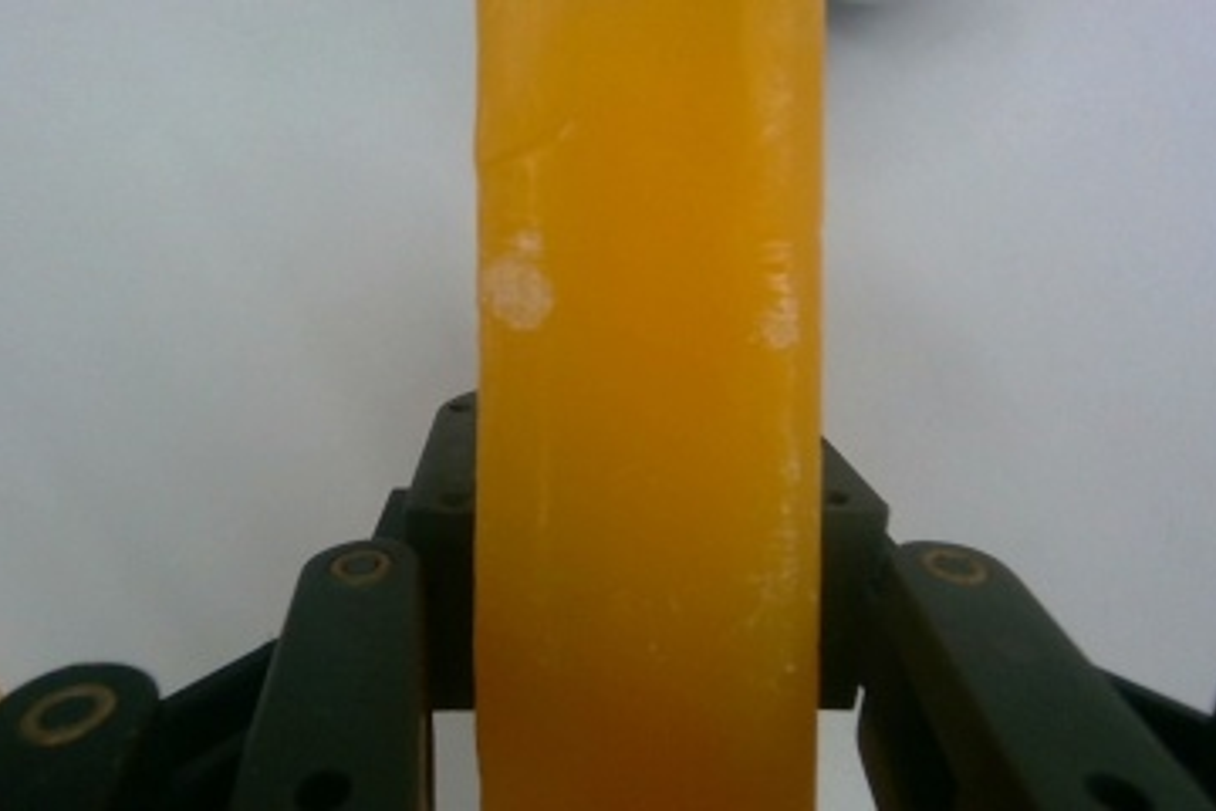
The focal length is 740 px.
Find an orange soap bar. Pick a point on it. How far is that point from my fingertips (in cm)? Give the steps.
Where the fingertips would meet: at (606, 461), depth ≈ 11.2 cm
Orange soap bar: at (653, 123), depth ≈ 6.6 cm
Ahead = object depth - fingertip depth = 6.6 - 11.2 = -4.6 cm
Right of the fingertips ≈ 0.1 cm
Down from the fingertips ≈ -3.4 cm
Straight-line distance = √(ahead² + right² + down²) = √((-4.6)² + 0.1² + (-3.4)²) = 5.7 cm
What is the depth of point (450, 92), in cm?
19.8
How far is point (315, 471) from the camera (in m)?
0.185
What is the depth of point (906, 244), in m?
0.195
